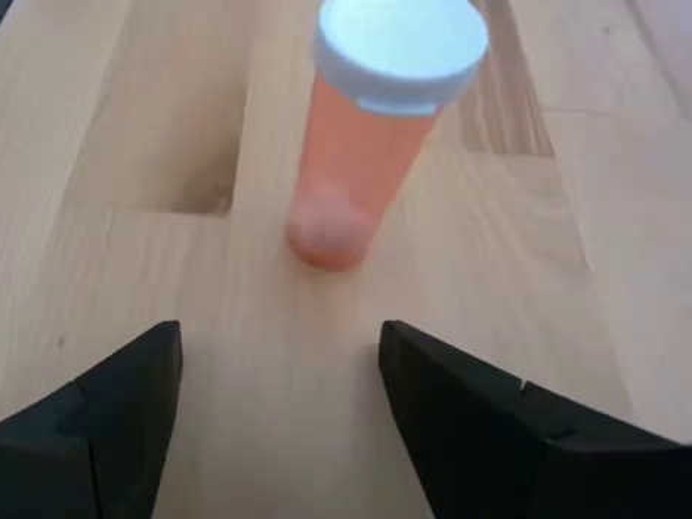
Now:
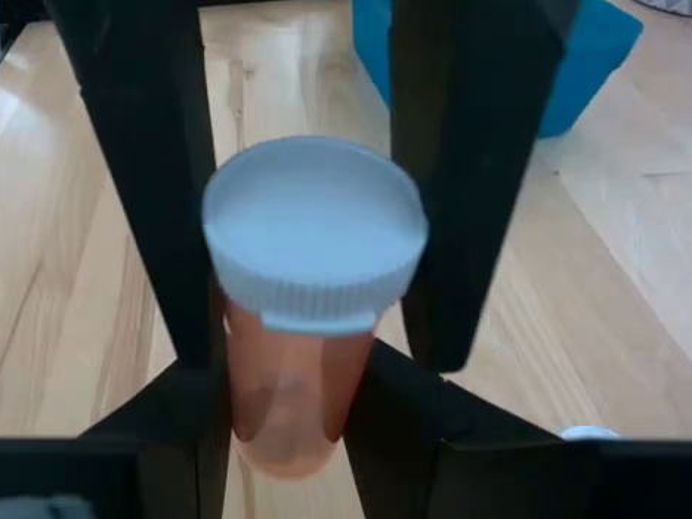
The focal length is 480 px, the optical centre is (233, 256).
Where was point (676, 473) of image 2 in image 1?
on the gripper
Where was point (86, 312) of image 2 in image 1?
out of view
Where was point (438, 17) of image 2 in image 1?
moved
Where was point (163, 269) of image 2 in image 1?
moved
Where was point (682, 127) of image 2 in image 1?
out of view
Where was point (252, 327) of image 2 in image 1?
moved
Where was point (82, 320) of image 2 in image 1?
out of view
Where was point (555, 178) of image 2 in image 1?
out of view
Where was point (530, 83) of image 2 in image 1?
moved
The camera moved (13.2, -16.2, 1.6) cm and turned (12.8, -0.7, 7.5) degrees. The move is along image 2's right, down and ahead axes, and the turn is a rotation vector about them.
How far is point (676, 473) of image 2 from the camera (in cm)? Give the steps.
In image 1: it moves with the camera, so can't triangulate
Depth ≈ 3.4 cm
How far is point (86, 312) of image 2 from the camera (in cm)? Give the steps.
In image 1: out of view, so can't triangulate
Depth ≈ 24.4 cm
